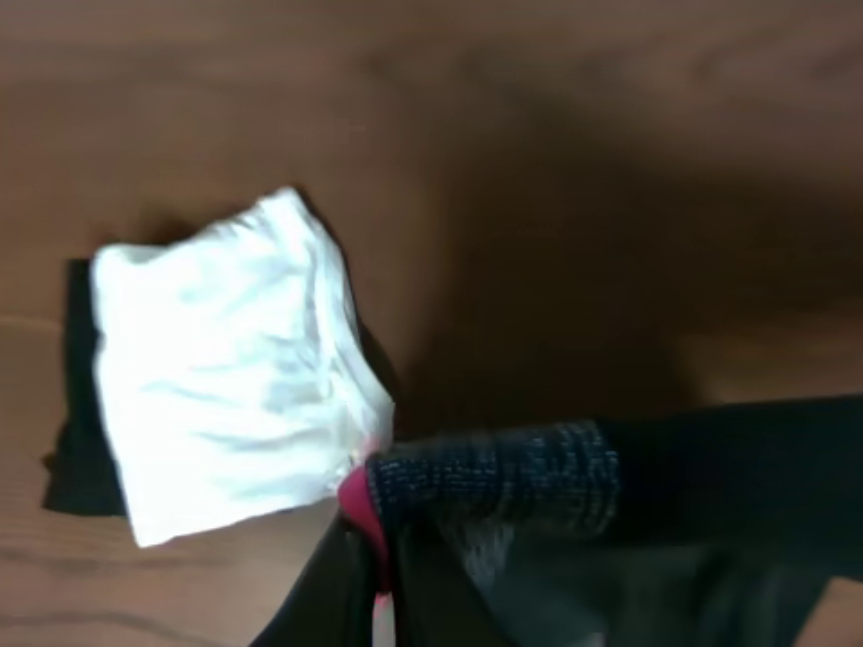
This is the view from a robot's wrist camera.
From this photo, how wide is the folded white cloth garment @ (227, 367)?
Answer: approximately 19.1 centimeters
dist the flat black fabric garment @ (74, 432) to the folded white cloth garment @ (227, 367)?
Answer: approximately 13.0 centimeters
